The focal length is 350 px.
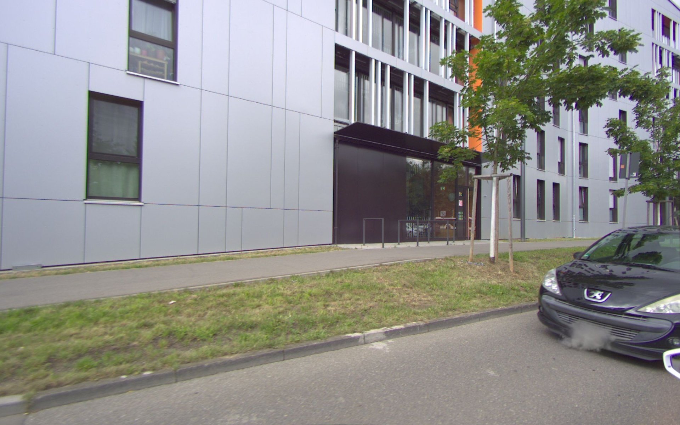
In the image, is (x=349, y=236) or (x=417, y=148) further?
(x=417, y=148)

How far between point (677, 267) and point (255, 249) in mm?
8335

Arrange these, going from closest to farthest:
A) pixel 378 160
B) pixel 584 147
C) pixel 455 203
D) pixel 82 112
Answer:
1. pixel 82 112
2. pixel 378 160
3. pixel 455 203
4. pixel 584 147

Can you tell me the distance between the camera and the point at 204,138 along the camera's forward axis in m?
8.71

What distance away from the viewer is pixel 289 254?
8.57 m

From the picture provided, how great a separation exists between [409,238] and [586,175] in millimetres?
17316

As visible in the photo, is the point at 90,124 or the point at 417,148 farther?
the point at 417,148

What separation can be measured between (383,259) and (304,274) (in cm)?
210

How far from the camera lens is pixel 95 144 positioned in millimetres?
7622

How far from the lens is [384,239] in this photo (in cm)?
1278

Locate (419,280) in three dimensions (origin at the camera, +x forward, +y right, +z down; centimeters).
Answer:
(632, 140, 114)

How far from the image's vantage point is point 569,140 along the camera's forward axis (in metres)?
22.7

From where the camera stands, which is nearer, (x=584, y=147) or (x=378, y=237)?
(x=378, y=237)

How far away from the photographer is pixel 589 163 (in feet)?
77.8

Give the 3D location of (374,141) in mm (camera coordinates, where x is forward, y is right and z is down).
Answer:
(12288, 1120, -2493)

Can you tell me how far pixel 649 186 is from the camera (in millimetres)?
13375

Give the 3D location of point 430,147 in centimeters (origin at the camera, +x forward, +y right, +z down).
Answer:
(1371, 346, -253)

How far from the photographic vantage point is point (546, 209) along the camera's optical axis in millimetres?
20753

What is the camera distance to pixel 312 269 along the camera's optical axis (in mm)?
6546

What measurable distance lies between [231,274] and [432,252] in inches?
201

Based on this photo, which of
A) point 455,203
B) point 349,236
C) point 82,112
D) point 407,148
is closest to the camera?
point 82,112

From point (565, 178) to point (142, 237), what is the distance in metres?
24.1

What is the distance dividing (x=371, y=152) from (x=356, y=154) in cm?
70
